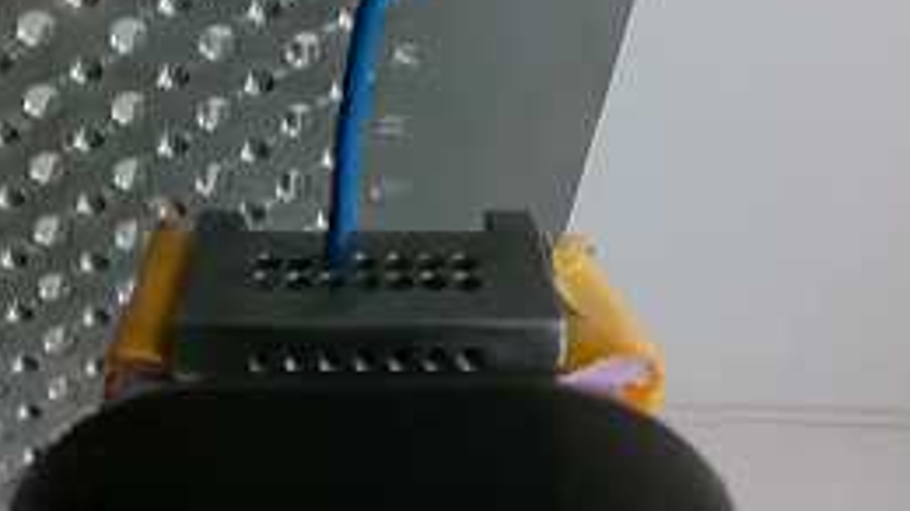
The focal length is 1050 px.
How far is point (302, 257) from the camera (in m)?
0.12
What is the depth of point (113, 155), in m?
0.26
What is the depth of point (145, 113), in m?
0.25
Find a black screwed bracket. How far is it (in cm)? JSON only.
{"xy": [439, 309], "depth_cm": 11.1}
